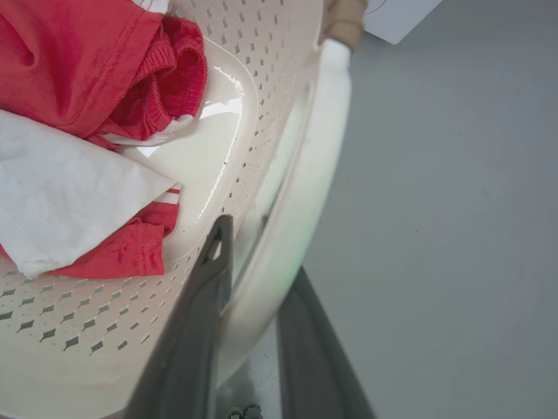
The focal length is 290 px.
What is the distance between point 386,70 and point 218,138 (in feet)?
1.115

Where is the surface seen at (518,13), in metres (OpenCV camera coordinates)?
(0.407, -0.332, 0.512)

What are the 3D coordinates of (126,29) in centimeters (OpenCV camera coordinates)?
(-10.8, -12.9, 19.0)

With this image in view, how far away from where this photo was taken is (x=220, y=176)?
26.0 centimetres

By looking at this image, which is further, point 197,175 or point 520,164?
point 520,164

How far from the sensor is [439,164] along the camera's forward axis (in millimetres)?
466

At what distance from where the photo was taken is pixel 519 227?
18.68 inches

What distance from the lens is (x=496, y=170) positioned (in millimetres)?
483

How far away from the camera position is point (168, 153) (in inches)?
9.84

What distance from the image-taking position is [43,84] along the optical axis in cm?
17.4

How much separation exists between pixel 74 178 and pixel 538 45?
2.354ft

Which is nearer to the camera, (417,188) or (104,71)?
(104,71)

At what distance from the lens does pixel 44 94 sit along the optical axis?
6.98 inches

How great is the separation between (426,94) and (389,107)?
6.6 cm

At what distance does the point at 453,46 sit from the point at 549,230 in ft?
1.066

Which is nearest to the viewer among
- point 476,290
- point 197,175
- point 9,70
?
point 9,70

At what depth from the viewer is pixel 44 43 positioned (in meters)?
0.175

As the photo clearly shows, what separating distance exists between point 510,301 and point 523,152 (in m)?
0.234

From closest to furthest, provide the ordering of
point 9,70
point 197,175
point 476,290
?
point 9,70 → point 197,175 → point 476,290

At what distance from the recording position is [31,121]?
182 millimetres

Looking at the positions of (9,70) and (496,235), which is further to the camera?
(496,235)

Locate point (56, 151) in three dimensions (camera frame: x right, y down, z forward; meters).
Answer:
(-0.162, -0.043, 0.190)

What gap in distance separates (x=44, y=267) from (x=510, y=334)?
582mm
